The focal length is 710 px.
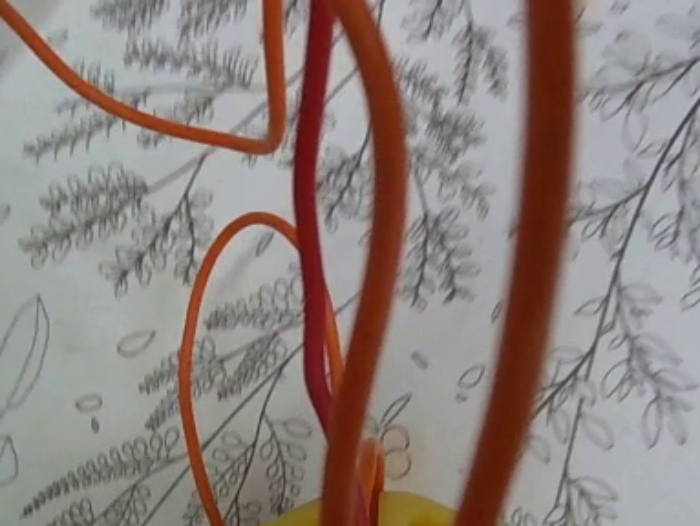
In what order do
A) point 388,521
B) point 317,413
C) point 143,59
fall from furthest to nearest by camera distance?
point 143,59 > point 317,413 > point 388,521

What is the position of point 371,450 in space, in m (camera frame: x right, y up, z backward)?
(0.004, -0.032, -0.122)

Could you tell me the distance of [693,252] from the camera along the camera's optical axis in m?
0.132

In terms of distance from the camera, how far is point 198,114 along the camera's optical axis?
13.9cm

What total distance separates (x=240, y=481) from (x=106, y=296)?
4.1cm

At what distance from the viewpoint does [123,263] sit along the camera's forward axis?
0.132 meters

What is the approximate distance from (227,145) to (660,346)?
8.9 centimetres

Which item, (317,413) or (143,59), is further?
(143,59)

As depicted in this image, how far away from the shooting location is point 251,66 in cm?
14.1

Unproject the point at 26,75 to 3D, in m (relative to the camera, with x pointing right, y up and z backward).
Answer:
(-0.064, 0.037, -0.141)

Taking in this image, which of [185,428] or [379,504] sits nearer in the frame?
[379,504]

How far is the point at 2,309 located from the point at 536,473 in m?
0.100

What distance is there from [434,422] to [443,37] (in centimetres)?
7.6

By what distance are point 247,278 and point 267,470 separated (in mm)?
34

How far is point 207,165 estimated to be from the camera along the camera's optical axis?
0.447ft

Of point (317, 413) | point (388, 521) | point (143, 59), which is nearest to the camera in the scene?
point (388, 521)

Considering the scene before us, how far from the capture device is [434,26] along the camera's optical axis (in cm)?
14.4

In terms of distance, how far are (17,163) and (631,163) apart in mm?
118

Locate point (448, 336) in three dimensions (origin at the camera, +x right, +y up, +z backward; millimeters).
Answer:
(18, -13, -128)

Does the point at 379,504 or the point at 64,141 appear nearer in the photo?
the point at 379,504

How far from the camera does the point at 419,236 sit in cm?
13.3

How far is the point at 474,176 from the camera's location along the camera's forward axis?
13.6cm

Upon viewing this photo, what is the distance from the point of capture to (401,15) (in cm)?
14.4
